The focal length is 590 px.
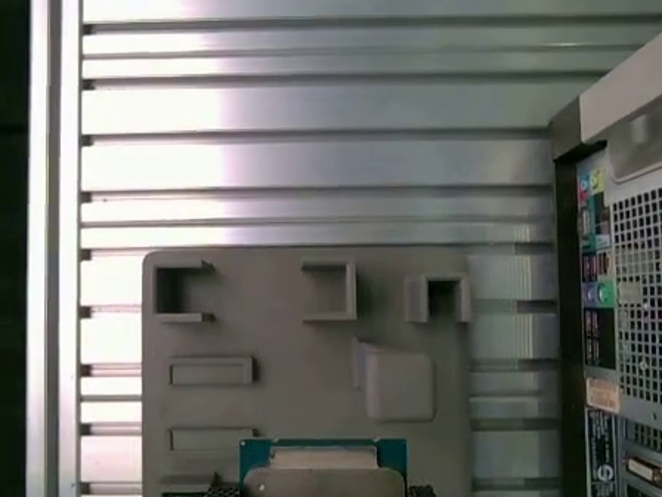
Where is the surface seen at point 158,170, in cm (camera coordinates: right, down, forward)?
(-12.0, -5.4, 40.3)

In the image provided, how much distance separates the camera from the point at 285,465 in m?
0.151

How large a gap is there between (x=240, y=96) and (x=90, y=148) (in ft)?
0.361

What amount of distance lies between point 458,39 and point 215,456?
328 millimetres

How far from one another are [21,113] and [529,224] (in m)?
1.171

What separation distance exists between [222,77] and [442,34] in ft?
0.514

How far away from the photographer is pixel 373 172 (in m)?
0.410

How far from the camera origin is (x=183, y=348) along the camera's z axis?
1.259 feet

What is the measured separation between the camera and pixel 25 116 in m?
1.222

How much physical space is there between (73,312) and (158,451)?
0.365 ft

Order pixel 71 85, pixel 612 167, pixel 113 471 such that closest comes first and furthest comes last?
1. pixel 612 167
2. pixel 113 471
3. pixel 71 85

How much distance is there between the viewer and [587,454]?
38.2 centimetres

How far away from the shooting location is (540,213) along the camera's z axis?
414 millimetres

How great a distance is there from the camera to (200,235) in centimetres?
40.0

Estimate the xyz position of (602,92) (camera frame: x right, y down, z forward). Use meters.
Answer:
(0.149, -0.086, 0.338)

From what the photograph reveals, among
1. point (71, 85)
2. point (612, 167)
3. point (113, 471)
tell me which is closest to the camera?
point (612, 167)

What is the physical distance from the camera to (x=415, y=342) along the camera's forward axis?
0.395 meters

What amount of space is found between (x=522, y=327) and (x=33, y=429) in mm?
340

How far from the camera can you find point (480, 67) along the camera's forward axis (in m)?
0.422

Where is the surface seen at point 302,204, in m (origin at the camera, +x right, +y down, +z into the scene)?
(-0.020, -0.030, 0.406)

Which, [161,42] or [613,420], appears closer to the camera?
[613,420]

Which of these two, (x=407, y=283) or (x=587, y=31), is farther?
(x=587, y=31)

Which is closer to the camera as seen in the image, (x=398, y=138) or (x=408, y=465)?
(x=408, y=465)
